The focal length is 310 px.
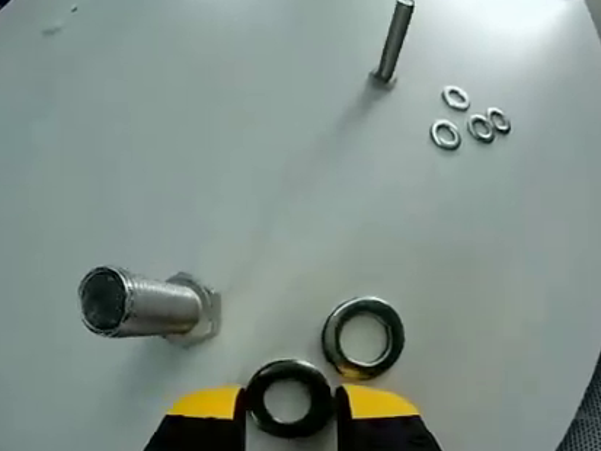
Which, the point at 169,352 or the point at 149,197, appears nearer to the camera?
the point at 169,352

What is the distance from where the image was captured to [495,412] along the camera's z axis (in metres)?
0.113

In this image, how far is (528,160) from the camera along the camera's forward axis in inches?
6.16

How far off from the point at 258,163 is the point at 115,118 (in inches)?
4.14

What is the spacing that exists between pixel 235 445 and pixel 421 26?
27.4 centimetres

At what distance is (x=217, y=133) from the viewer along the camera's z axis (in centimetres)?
15.7

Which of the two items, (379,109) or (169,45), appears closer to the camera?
(379,109)

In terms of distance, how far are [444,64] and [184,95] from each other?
17.4cm

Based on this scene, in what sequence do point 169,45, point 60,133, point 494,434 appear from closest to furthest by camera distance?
point 494,434 < point 60,133 < point 169,45

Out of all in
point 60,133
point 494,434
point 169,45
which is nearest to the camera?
point 494,434

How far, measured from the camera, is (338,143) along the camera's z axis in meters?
0.155

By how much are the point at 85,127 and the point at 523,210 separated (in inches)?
11.05

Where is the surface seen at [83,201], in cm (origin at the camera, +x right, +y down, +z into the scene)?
(-12.5, -1.7, 14.7)

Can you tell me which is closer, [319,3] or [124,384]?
[124,384]

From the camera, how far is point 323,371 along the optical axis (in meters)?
0.122

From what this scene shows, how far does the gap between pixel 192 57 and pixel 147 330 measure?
17.9 cm

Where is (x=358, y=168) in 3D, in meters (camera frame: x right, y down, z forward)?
(0.029, -0.029, 0.151)

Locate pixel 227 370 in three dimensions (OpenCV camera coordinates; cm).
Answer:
(-3.2, 6.3, 12.2)

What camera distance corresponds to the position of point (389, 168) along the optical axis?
0.496ft

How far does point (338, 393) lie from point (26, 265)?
19.3 centimetres

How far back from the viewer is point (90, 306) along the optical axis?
2.53 inches

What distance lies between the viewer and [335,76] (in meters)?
0.170

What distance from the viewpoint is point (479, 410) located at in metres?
0.114
